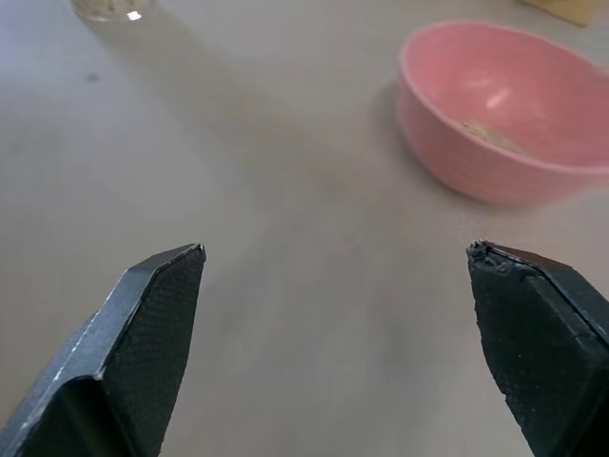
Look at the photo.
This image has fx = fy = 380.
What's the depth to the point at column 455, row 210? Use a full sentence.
In this image, the depth of the point at column 455, row 210 is roughly 8.3 in.
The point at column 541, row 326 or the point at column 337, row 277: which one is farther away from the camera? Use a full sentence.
Out of the point at column 541, row 326 and the point at column 337, row 277, the one further from the camera is the point at column 337, row 277.
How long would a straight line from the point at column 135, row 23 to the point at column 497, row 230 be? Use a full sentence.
The Euclidean distance from the point at column 135, row 23 to the point at column 497, row 230 measures 12.4 in.
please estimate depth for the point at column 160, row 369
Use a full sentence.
The point at column 160, row 369 is at a depth of 2.8 in.
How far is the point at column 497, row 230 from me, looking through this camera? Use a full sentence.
In this image, the depth of the point at column 497, row 230 is roughly 8.0 in.
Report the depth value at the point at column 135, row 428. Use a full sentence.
From where the picture was taken, the point at column 135, row 428 is about 2.5 in away.
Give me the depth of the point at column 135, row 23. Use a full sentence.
The scene depth at the point at column 135, row 23 is 12.1 in.
